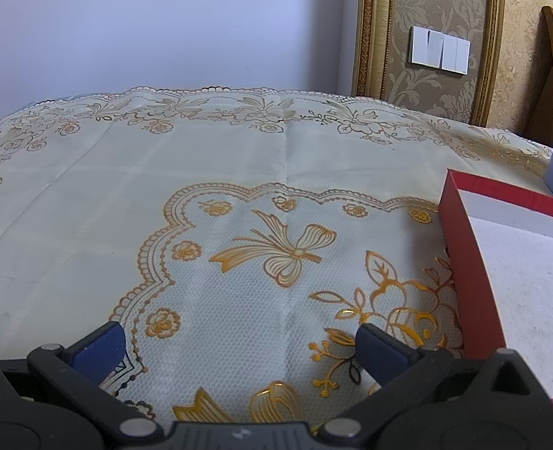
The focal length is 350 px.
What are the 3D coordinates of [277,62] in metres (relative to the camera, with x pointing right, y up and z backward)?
(0.010, 0.382, -0.762)

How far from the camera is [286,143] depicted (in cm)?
33.9

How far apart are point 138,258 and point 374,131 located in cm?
31.2

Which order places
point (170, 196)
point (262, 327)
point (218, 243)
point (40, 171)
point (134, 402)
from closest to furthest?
point (134, 402) < point (262, 327) < point (218, 243) < point (170, 196) < point (40, 171)

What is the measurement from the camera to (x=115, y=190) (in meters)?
0.255

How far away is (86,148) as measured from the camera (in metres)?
0.320

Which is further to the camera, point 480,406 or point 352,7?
point 352,7

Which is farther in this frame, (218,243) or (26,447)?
(218,243)

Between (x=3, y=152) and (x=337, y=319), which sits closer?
(x=337, y=319)

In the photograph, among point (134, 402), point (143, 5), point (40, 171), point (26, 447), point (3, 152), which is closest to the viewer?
point (26, 447)

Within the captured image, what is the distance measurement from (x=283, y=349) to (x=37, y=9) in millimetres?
897

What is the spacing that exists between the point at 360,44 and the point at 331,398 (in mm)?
725

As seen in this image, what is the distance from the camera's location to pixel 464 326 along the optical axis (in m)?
0.160

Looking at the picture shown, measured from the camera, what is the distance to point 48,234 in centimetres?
20.4

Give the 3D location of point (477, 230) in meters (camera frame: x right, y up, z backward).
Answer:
(0.156, -0.002, -0.238)

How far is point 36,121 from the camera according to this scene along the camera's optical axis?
1.337 ft

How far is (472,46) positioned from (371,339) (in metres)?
0.880

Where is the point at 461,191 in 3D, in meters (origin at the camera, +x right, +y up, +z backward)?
(0.145, 0.027, -0.246)

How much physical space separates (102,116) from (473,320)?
44.9cm

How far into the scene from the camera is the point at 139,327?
6.01 inches

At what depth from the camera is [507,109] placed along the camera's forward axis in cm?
84.8

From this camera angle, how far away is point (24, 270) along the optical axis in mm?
174

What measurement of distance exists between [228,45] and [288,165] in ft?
1.863
